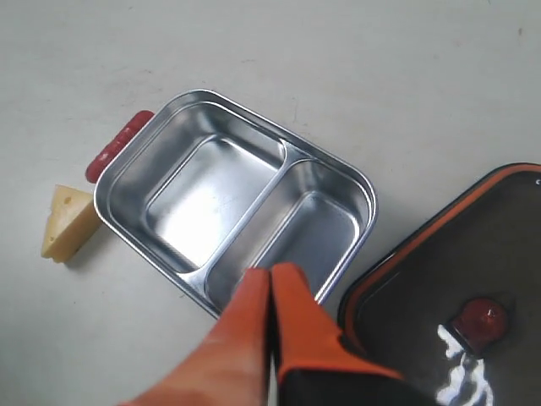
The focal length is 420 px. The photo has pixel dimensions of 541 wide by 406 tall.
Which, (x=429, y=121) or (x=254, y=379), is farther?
(x=429, y=121)

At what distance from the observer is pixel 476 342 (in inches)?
12.27

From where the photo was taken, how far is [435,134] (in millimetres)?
395

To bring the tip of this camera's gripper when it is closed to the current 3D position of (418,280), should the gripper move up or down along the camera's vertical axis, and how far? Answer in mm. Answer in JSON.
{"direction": "down", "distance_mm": 44}

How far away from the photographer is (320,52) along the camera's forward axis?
0.466m

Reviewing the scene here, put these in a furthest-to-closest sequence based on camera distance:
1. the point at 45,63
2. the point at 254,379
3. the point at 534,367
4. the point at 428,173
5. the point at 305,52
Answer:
the point at 45,63
the point at 305,52
the point at 428,173
the point at 534,367
the point at 254,379

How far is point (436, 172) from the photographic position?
0.378 metres

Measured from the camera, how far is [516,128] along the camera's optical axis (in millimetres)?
380

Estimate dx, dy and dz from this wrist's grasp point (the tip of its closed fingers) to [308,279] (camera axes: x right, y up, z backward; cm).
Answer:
(3.2, -4.8, -24.1)

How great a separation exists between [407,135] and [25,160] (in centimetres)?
42.6

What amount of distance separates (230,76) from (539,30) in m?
0.322

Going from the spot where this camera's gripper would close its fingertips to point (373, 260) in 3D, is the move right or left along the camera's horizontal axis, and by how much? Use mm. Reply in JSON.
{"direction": "right", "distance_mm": 87}

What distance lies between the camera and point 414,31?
0.452 meters

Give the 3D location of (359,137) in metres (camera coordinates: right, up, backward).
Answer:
(0.089, 0.047, -0.410)

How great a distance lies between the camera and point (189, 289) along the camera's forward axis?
1.054 feet

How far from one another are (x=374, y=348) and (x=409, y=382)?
0.033 m

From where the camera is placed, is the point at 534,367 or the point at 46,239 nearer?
the point at 534,367

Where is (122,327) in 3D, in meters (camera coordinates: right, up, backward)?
(-0.132, -0.129, -0.380)

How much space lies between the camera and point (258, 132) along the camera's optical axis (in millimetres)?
390

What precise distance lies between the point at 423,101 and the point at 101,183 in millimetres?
313

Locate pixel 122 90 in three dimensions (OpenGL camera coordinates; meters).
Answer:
(-0.177, 0.113, -0.504)

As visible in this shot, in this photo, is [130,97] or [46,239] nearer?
[46,239]

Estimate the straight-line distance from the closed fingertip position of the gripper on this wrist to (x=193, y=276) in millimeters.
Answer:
222

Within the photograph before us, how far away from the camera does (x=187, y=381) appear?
0.066 m

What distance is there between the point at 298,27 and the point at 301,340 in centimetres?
46.4

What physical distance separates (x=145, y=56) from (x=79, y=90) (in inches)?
3.64

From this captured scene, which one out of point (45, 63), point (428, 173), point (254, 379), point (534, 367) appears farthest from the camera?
point (45, 63)
